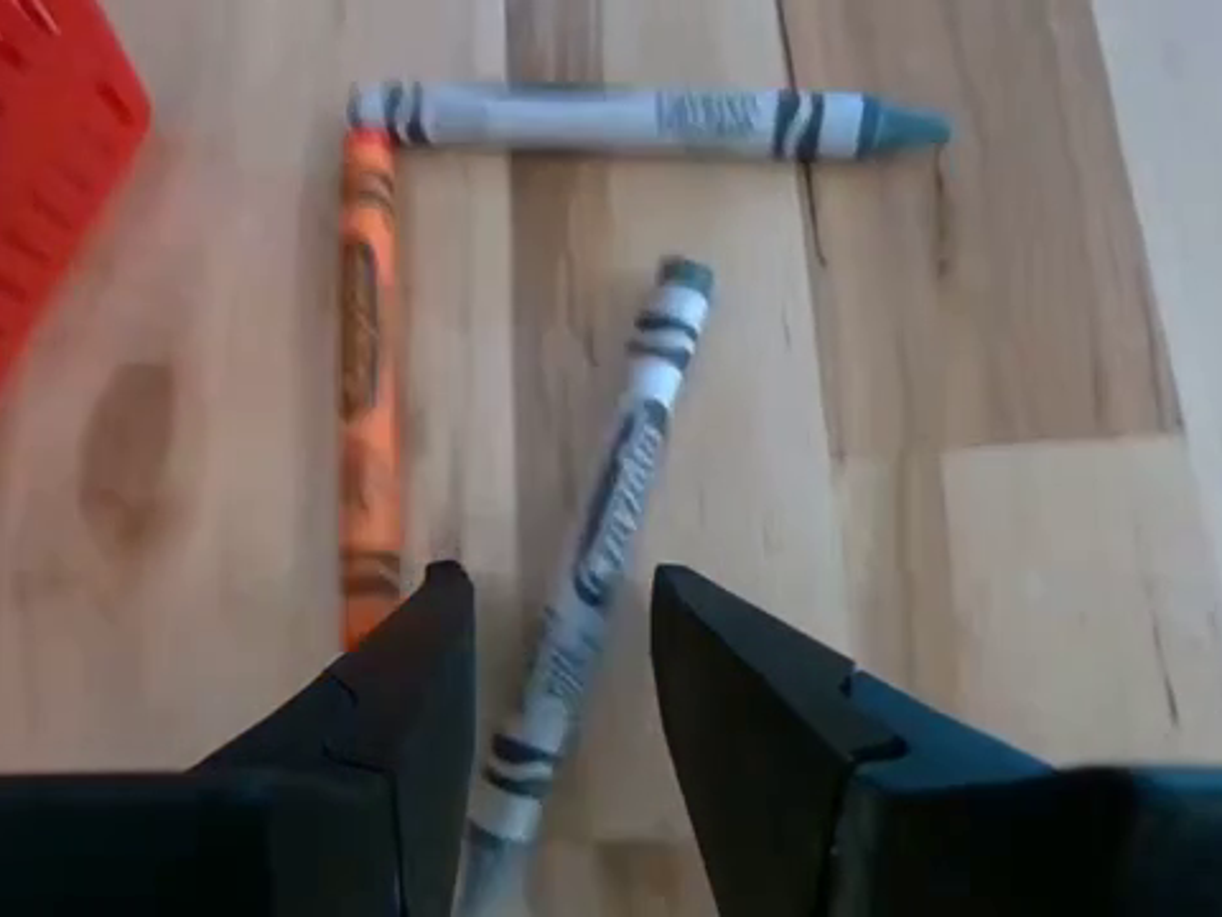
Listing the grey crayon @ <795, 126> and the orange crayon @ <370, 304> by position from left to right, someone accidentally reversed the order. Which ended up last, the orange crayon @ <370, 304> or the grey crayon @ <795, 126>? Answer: the orange crayon
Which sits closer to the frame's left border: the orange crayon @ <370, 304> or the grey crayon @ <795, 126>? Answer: the orange crayon
